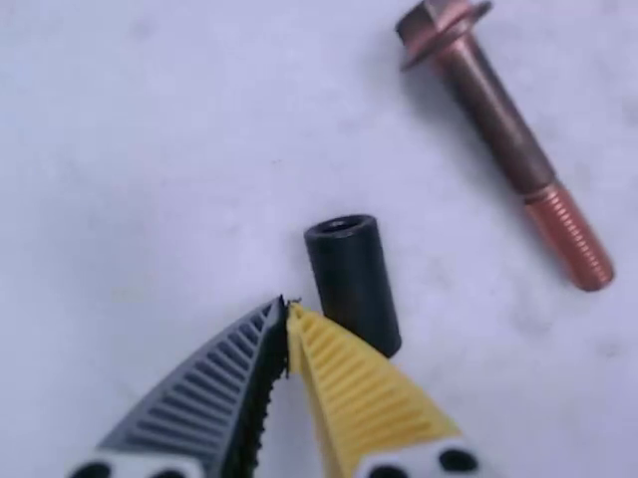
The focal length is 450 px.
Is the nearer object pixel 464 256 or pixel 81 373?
pixel 464 256

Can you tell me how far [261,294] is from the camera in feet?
0.485

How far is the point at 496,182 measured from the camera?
123mm

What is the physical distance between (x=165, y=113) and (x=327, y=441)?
0.342 ft

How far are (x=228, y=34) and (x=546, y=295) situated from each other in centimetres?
11.6

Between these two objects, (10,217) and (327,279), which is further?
(10,217)

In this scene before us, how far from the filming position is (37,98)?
145 mm

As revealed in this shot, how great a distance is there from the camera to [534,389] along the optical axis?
0.444ft

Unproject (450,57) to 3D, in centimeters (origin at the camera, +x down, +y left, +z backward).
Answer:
(-4.3, -3.0, -10.6)

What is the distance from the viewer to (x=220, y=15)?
0.126 m

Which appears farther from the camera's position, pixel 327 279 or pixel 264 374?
pixel 327 279

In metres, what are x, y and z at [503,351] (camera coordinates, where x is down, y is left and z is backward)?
(0.033, -0.055, -0.135)

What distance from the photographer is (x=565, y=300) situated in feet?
0.417

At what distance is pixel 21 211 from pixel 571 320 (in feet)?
0.597

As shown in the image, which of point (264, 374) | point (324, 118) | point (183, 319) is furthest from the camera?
point (183, 319)

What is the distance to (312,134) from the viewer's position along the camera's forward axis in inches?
5.11

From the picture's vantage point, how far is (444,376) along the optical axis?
14.1 centimetres

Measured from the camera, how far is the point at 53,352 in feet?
0.572

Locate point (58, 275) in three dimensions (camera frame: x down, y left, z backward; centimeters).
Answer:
(1.2, 9.5, -16.3)

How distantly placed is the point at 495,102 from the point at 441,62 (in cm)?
1.6

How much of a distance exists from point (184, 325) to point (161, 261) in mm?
24

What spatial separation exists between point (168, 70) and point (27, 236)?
0.082 metres

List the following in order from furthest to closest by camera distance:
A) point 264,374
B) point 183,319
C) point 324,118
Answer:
point 183,319, point 324,118, point 264,374
